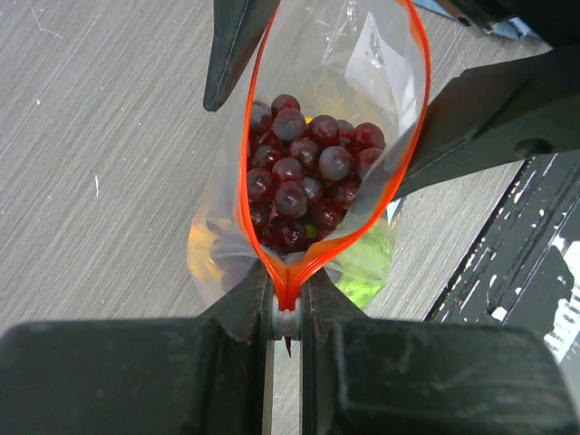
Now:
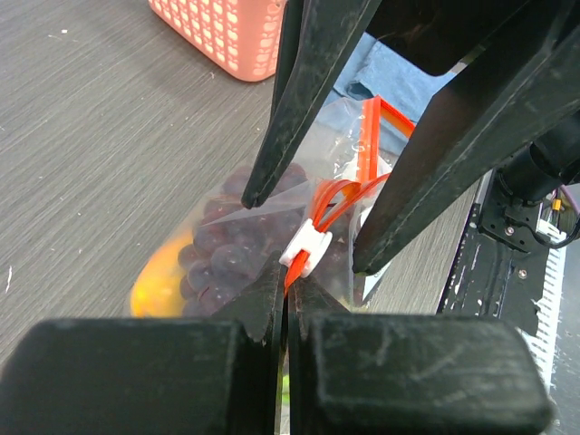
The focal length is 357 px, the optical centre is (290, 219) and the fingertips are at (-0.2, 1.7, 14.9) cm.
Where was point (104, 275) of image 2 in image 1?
[168, 182]
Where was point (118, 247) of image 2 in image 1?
[176, 156]
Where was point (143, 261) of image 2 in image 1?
[199, 168]
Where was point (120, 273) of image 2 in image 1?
[180, 180]
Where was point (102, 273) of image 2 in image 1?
[166, 180]
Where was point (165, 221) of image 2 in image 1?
[215, 128]
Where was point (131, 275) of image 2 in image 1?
[190, 182]
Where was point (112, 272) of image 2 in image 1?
[174, 179]
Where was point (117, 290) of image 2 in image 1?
[179, 195]
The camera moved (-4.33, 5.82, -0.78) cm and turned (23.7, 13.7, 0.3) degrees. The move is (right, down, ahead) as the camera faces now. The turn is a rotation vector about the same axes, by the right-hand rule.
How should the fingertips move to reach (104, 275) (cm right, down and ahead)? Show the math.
Match in image 1: (168, 182)
Lens distortion: small
With the camera's turn undone = (168, 182) rotated by (-23.7, -13.7, -0.3) degrees = (52, 340)
Disparity in y = 340 - 275 = 65 px
Pixels from centre = 340 - 219 = 121 px
Depth = (focal length * move down - pixels from centre * move ahead) / disparity = (357 * 5.82 - 121 * (-0.78)) / 65 = (2077.74 - (-94.38)) / 65 = 2172.12 / 65 = 33.4 cm
Right of the camera ~ -17.6 cm
Down from the camera ~ 5.4 cm
From the fingertips = (right, down, depth) - fingertips = (-17.6, 5.4, 33.4) - (-0.2, 1.7, 14.9) = (-17.4, 3.7, 18.5) cm
Between the fingers? no
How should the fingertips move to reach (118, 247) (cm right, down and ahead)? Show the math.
Match in image 1: (176, 156)
Lens distortion: small
With the camera's turn undone = (176, 156) rotated by (-23.7, -13.7, -0.3) degrees = (68, 309)
Disparity in y = 309 - 247 = 62 px
Pixels from centre = 309 - 219 = 90 px
Depth = (focal length * move down - pixels from centre * move ahead) / disparity = (357 * 5.82 - 90 * (-0.78)) / 62 = (2077.74 - (-70.2)) / 62 = 2147.94 / 62 = 34.6 cm
Right of the camera ~ -16.9 cm
Down from the camera ~ 2.8 cm
From the fingertips = (right, down, depth) - fingertips = (-16.9, 2.8, 34.6) - (-0.2, 1.7, 14.9) = (-16.7, 1.1, 19.7) cm
Between the fingers? no
